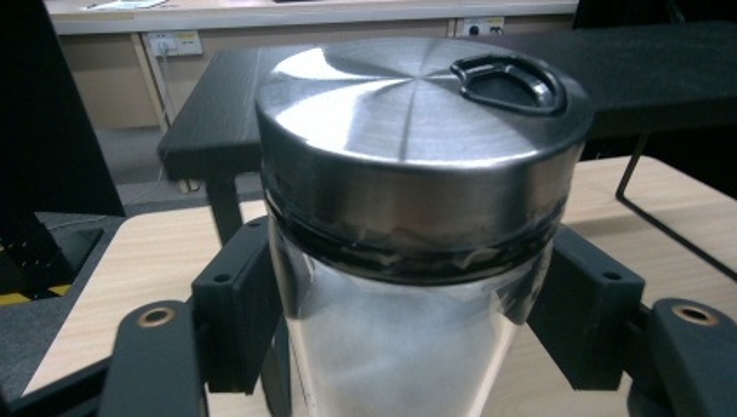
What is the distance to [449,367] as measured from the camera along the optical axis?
0.234ft

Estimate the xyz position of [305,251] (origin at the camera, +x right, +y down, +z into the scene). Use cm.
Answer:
(-1.0, 0.7, 6.2)

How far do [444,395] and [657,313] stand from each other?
4.1 cm

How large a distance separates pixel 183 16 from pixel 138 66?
25.0 cm

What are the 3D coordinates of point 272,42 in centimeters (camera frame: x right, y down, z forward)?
(-35.5, -61.5, 139.0)

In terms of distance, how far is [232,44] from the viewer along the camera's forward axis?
1365mm

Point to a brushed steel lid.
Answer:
(418, 131)

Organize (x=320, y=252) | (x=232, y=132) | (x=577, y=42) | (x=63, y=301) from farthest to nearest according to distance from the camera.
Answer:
1. (x=63, y=301)
2. (x=577, y=42)
3. (x=232, y=132)
4. (x=320, y=252)

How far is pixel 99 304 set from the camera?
1.133 feet

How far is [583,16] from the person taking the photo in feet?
4.21

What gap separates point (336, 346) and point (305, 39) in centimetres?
150.8

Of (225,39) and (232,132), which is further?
(225,39)

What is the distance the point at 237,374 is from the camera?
2.87 inches

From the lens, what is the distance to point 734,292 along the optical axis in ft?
1.19

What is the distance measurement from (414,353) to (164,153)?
4.60 inches

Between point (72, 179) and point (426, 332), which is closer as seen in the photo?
point (426, 332)

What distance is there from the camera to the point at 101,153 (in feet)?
3.67

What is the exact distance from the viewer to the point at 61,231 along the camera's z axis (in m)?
1.38
